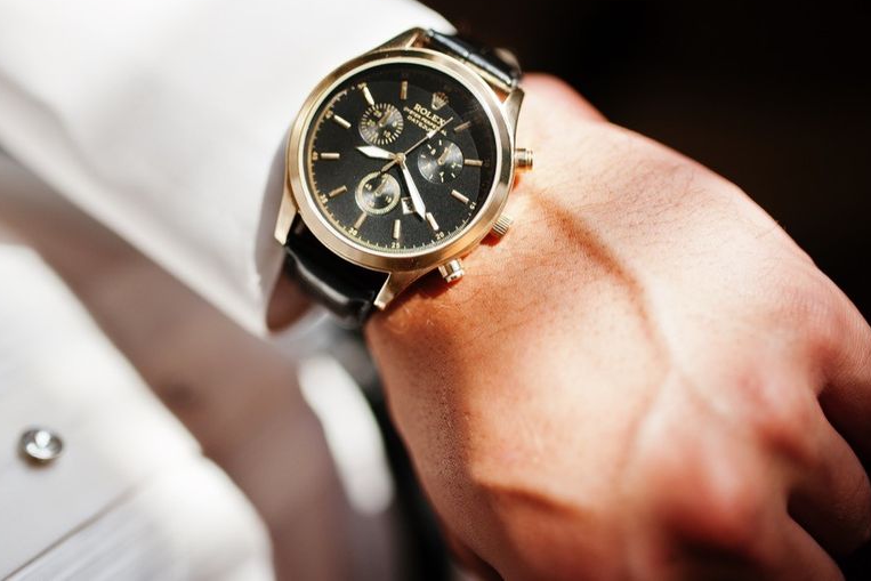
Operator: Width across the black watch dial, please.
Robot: 3.4 cm
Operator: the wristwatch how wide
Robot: 4.2 cm
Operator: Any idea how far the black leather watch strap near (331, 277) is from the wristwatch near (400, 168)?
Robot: 2.3 cm
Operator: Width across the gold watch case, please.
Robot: 3.9 cm
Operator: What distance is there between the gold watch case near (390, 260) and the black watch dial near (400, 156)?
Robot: 1.9 cm
